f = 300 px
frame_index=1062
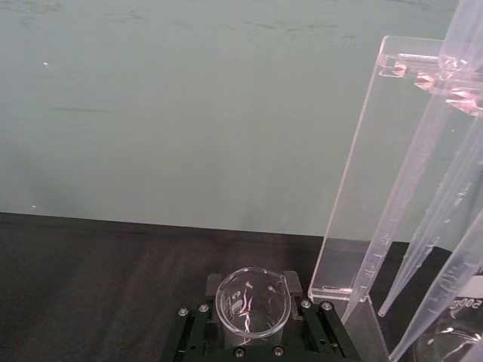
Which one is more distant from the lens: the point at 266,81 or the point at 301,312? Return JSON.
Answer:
{"result": "point at 266,81"}
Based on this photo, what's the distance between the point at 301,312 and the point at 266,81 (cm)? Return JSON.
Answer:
{"result_cm": 49.0}
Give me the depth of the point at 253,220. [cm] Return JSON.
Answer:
{"result_cm": 76.9}
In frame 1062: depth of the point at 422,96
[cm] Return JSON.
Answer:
{"result_cm": 54.7}
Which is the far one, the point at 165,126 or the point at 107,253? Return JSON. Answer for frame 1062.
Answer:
{"result": "point at 165,126"}
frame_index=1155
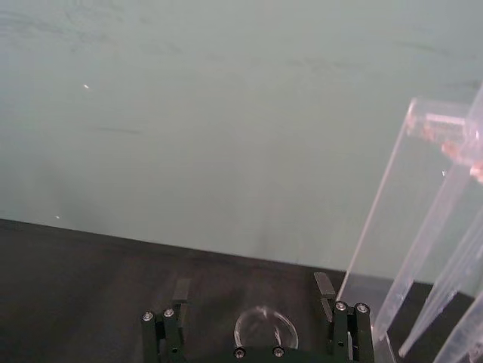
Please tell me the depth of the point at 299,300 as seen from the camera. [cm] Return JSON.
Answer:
{"result_cm": 24.0}
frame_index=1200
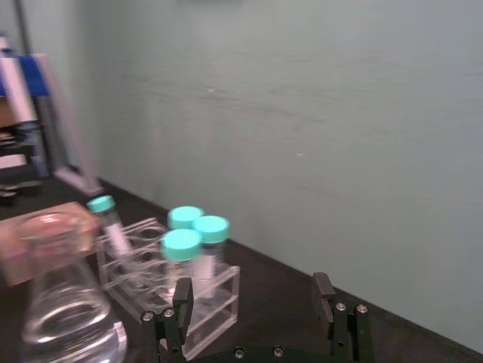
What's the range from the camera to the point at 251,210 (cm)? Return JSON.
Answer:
{"result_cm": 93.7}
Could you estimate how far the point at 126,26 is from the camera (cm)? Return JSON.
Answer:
{"result_cm": 104.6}
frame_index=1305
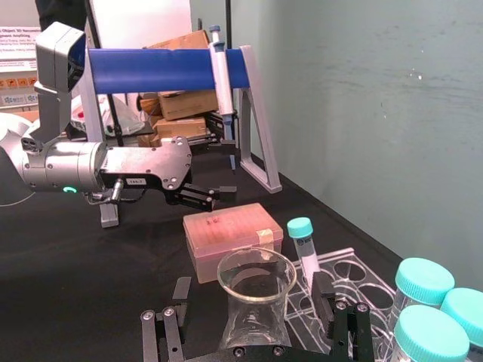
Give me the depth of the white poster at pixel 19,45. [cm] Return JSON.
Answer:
{"result_cm": 200.4}
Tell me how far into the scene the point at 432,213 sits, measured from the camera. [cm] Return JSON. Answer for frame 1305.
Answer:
{"result_cm": 74.4}
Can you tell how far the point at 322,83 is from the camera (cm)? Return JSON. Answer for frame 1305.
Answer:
{"result_cm": 103.8}
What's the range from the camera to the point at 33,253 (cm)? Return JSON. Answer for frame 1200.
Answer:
{"result_cm": 21.3}
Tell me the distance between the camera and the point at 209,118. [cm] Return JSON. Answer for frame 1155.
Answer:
{"result_cm": 61.0}
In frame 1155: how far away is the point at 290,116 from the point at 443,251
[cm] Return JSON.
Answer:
{"result_cm": 48.7}
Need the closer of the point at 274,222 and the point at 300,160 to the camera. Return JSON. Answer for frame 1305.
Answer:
{"result": "point at 274,222"}
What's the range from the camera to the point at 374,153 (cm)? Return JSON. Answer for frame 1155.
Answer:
{"result_cm": 59.6}
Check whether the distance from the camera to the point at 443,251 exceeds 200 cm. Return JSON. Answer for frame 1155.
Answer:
{"result": false}
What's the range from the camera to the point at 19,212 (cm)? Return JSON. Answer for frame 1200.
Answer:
{"result_cm": 53.7}
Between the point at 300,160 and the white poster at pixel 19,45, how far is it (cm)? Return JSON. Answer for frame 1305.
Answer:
{"result_cm": 208.2}
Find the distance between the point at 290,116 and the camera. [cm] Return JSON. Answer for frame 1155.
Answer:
{"result_cm": 58.5}
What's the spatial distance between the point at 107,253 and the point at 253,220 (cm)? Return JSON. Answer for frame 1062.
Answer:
{"result_cm": 53.2}
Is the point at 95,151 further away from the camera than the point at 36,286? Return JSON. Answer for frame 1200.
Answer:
{"result": true}
